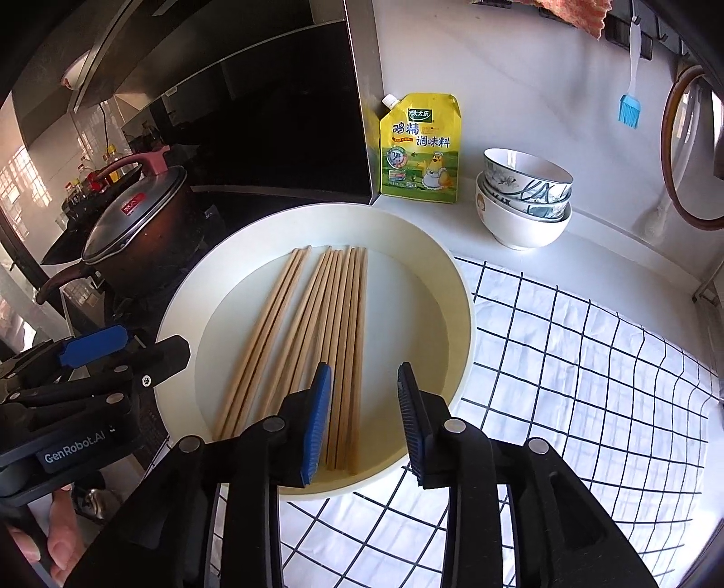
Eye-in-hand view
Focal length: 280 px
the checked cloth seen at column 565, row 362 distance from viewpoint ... 23.7 centimeters
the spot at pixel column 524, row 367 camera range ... 24.2 centimeters
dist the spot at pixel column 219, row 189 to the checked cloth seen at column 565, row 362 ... 73.2 centimeters
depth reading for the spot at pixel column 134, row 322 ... 29.8 centimeters
